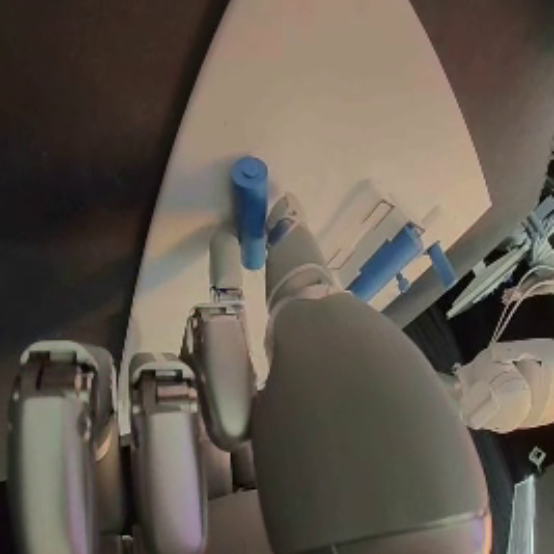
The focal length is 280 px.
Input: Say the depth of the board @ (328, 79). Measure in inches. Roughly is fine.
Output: 4 in
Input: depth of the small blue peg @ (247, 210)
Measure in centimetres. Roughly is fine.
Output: 11 cm
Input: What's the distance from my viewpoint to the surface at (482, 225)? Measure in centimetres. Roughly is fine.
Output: 38 cm
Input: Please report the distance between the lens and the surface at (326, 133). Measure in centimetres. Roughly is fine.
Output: 12 cm
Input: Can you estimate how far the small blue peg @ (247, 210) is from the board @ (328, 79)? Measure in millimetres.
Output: 54 mm
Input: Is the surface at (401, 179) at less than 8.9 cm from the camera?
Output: Nope
